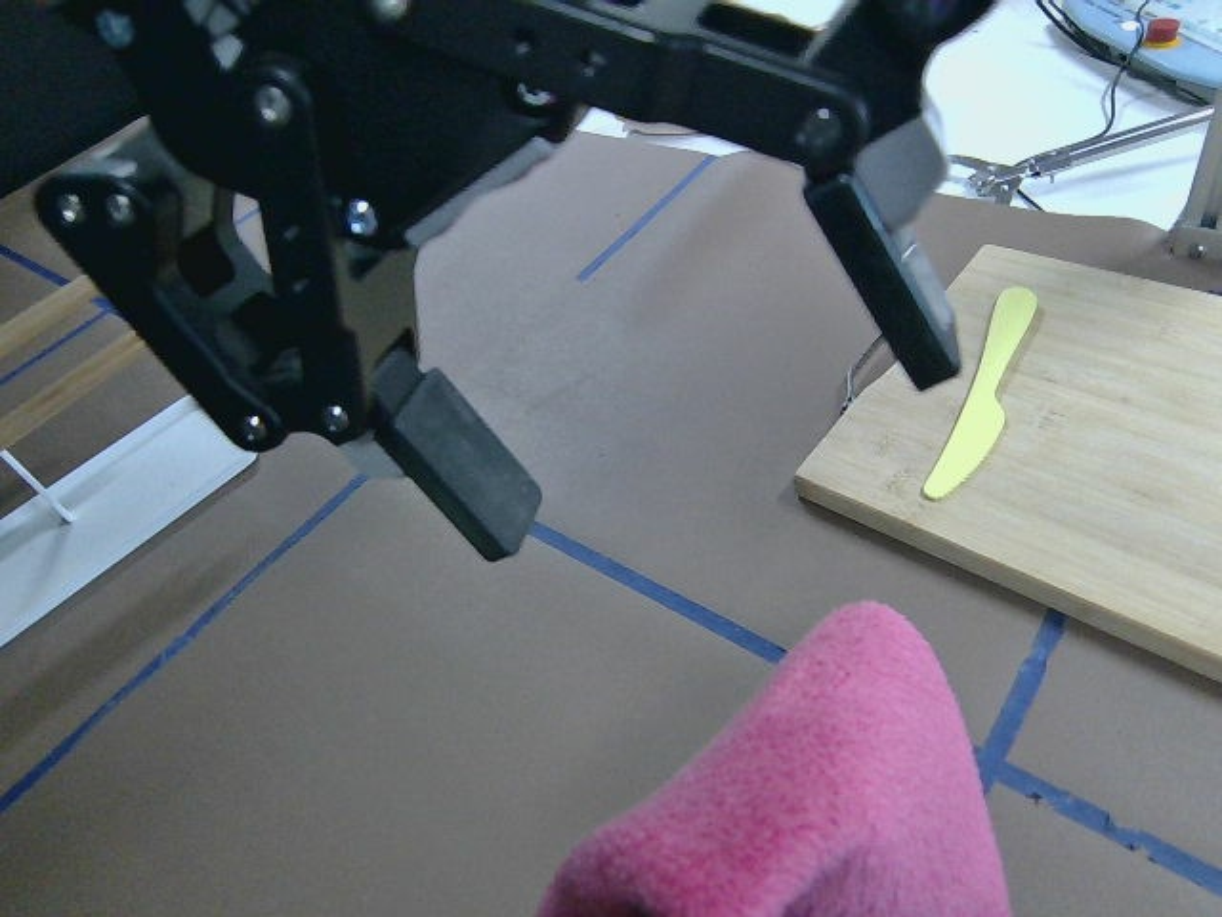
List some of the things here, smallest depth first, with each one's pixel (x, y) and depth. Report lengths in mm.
wooden cutting board: [1098, 501]; 433 mm
yellow knife: [980, 423]; 479 mm

